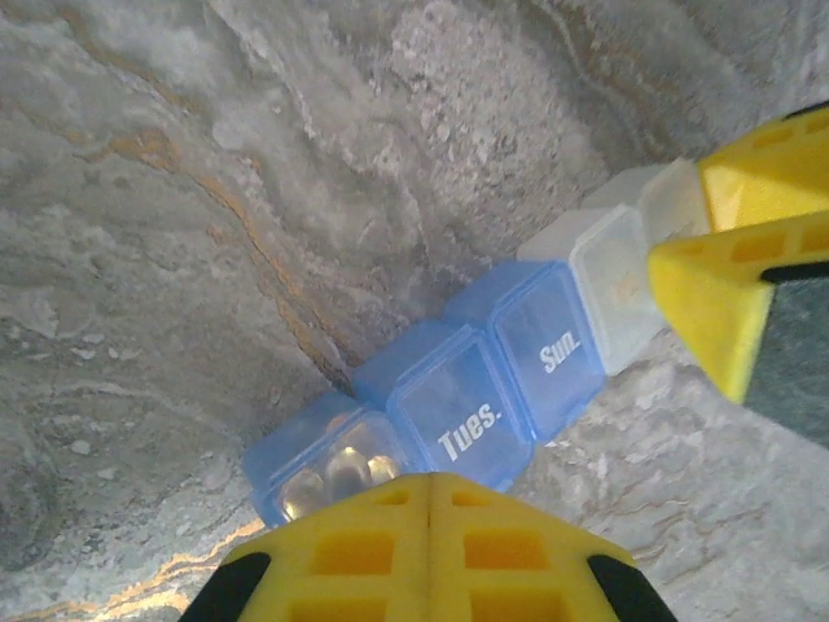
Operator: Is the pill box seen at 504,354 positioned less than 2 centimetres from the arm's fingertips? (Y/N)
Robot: N.
